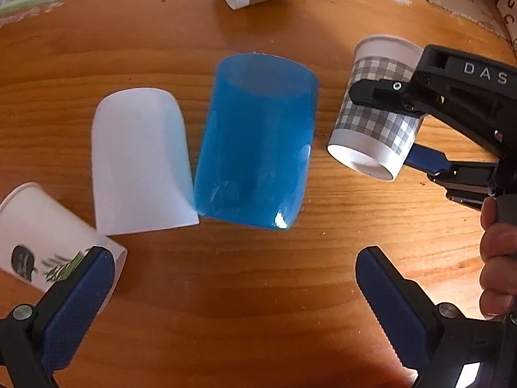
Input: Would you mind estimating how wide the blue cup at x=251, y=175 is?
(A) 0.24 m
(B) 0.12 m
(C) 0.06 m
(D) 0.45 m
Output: C
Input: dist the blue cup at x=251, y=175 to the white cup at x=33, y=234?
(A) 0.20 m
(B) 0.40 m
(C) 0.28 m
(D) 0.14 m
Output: D
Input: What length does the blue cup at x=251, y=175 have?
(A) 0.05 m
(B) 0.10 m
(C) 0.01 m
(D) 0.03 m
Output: B
